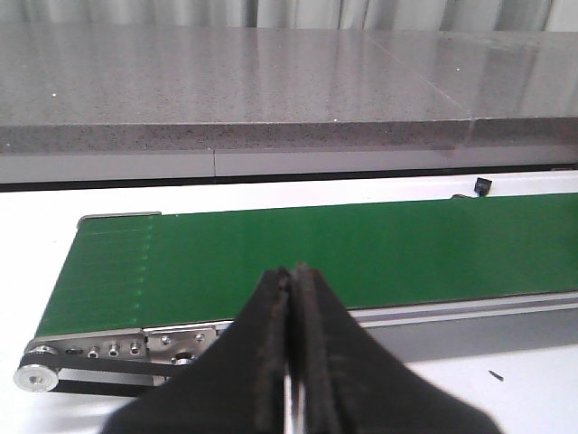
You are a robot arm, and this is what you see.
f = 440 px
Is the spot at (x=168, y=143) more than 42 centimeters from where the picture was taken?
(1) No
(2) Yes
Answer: 2
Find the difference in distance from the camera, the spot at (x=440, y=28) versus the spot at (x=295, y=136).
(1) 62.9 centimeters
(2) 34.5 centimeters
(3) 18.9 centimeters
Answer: 1
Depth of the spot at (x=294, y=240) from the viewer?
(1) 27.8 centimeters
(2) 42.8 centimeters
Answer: 2
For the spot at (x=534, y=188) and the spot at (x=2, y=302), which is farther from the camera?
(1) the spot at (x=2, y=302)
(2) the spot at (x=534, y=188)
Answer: 2
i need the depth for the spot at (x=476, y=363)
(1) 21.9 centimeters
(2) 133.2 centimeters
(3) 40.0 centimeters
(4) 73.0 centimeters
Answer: 3
